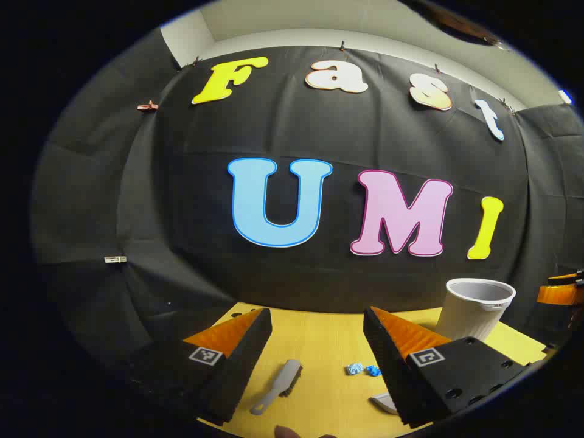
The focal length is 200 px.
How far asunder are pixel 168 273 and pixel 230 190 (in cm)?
41.4

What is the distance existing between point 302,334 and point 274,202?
478 millimetres

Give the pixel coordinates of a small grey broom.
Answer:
(278,384)

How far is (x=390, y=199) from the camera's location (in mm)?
499

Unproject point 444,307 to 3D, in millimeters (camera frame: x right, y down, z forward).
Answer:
(393, 270, 345)

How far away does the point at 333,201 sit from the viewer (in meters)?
0.53

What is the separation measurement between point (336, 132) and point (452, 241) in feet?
1.85

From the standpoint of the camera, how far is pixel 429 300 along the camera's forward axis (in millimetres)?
550

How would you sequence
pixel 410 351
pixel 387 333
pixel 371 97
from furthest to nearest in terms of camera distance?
pixel 371 97, pixel 387 333, pixel 410 351

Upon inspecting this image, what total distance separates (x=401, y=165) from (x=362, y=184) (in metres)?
0.14

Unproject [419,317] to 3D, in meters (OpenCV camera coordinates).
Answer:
(0.475, 0.438, 0.538)

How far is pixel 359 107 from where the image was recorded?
0.48 meters

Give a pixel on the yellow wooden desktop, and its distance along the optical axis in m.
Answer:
(319, 340), 0.490 m

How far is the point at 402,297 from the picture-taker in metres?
0.56

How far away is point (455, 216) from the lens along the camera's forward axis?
47.5cm

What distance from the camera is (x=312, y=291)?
599 millimetres

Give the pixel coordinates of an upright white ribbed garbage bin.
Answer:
(476, 307)

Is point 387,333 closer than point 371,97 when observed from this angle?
Yes

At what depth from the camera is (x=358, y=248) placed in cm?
54.3

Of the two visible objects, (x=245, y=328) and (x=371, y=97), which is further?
(x=371, y=97)
